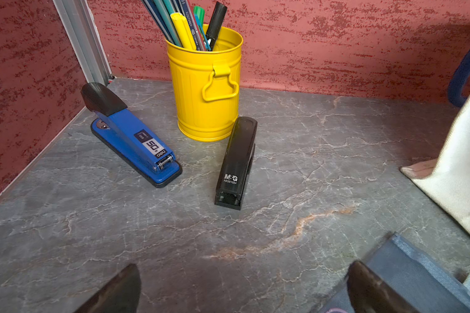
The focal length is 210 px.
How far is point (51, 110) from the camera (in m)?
0.334
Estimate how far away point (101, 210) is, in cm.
21.3
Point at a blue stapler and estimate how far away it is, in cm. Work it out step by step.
Location: (116, 127)
Edges: (81, 90), (171, 180)
Apparent span = √((171 − 81)² + (180 − 90)²) = 127 px
True span ≈ 15.0 cm
Depth = focal length × true span ÷ apparent span = 210 × 15.0 ÷ 127 = 24.8 cm
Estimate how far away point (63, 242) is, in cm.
18.9
